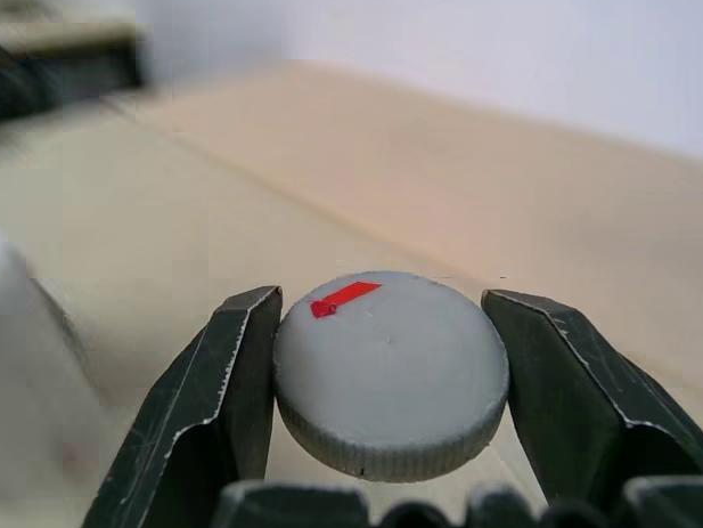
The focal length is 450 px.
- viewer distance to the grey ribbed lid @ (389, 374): 8.1 cm.
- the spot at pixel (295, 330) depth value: 9.2 cm.
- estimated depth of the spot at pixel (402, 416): 7.5 cm.
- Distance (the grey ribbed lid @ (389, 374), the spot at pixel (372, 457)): 1.5 cm.
